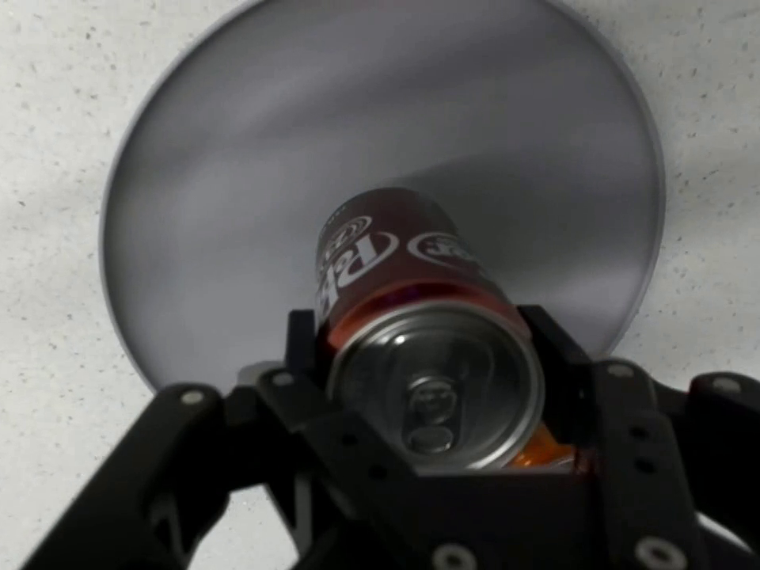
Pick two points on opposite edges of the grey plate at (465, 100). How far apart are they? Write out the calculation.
True span ≈ 25.3 cm
Edge pixels: (103, 208), (658, 155)
Span in the image = √((658 − 103)² + (208 − 155)²) = 558 px
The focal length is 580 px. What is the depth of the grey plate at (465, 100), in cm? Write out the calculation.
Distance = focal length × true span ÷ span in the image = 580 × 25.3 ÷ 558 = 26.3 cm
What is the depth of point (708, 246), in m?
0.30
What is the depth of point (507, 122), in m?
0.26
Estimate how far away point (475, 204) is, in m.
0.28
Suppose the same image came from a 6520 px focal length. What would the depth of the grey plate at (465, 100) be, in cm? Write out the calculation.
Distance = focal length × true span ÷ span in the image = 6520 × 25.3 ÷ 558 = 295.6 cm
